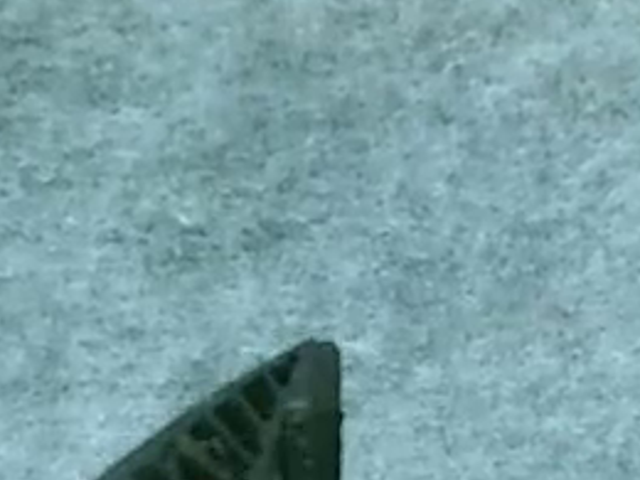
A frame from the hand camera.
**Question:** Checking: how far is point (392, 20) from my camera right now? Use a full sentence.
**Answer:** The camera is separated from point (392, 20) by 154 mm.

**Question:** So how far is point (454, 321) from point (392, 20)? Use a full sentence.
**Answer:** As the crow flies, point (454, 321) to point (392, 20) is 45 mm.

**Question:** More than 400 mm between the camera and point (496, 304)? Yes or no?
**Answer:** no

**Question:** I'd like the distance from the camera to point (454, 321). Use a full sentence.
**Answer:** Along the camera's viewing axis, point (454, 321) is 163 mm out.

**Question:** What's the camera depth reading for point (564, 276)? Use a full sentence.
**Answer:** Point (564, 276) lies at roughly 161 mm from the camera.

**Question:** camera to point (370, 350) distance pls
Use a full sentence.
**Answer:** The range from the camera to point (370, 350) is 165 mm.

